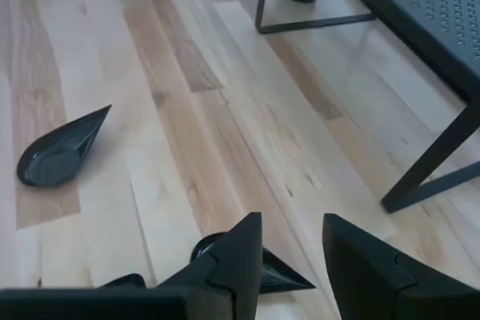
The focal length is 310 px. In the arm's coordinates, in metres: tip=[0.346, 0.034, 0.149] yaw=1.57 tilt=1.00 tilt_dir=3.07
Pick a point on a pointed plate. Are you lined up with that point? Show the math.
Pointed plate: at (278, 271)
Going straight down, the gripper lands at: (255, 318)
Error right in the image ≈ 0.015 m
Error up in the image ≈ 0.030 m
Image right, in the arm's axes = (cos(yaw), sin(yaw)) = (cos(1.57), sin(1.57)) = (0.001, 1.000)
Image up, in the arm's axes = (-sin(yaw), cos(yaw)) = (-1.000, 0.001)
Move = error right · image right + error up · image up = 0.015 · (0.001, 1.000) + 0.030 · (-1.000, 0.001) = (-0.030, 0.015) m
New position = tip + move = (0.346, 0.034) + (-0.030, 0.015) = (0.316, 0.049) m
Length of the move = √((-0.030)² + 0.015²) = 0.034 m
Lined up (within 0.02 m)? 0.034 ≥ 0.02, so no
